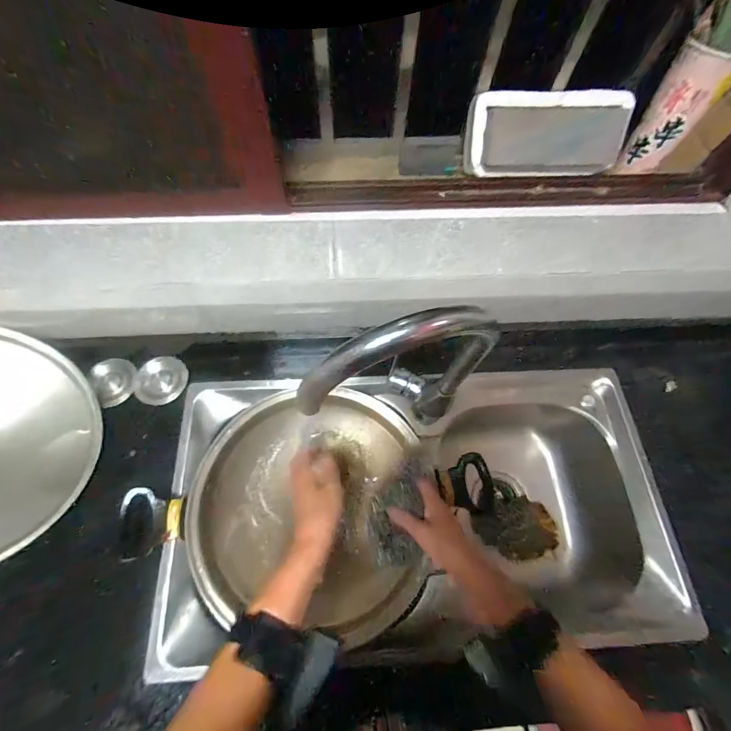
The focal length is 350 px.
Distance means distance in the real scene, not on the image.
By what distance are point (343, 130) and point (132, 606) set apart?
2.535ft

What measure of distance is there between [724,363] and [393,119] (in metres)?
0.694

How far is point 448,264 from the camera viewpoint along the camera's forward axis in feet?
1.572

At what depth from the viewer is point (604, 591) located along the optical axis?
1.770 ft

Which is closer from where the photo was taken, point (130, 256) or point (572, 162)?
point (130, 256)

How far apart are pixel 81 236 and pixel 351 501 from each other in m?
0.554

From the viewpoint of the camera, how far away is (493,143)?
0.520 m

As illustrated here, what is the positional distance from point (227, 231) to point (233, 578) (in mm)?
500

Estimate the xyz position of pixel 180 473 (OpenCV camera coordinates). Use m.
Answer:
(-0.286, 0.166, 0.536)

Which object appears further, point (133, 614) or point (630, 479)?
point (630, 479)

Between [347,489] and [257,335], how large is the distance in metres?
0.306

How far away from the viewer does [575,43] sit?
474 mm

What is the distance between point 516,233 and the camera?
49.0 cm

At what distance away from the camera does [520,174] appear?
0.544 metres

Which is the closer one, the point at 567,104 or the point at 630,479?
the point at 567,104

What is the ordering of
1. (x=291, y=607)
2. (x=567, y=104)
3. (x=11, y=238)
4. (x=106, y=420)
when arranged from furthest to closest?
1. (x=106, y=420)
2. (x=567, y=104)
3. (x=11, y=238)
4. (x=291, y=607)

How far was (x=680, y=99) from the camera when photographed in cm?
47.9

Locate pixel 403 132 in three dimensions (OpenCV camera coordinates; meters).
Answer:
(0.062, -0.375, 0.560)

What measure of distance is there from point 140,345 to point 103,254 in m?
0.166

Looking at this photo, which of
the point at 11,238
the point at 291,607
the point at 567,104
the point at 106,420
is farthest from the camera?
the point at 106,420

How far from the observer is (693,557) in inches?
25.91

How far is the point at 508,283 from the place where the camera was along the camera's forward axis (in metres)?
0.485

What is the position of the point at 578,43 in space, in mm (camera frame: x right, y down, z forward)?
(289, -437, 472)
